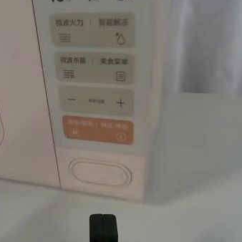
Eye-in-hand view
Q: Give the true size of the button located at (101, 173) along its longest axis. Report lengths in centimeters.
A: 5.8cm
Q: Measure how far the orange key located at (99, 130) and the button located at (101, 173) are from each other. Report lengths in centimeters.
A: 4.7cm
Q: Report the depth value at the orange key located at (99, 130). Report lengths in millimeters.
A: 230mm
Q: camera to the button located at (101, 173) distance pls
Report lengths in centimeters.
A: 25.5cm
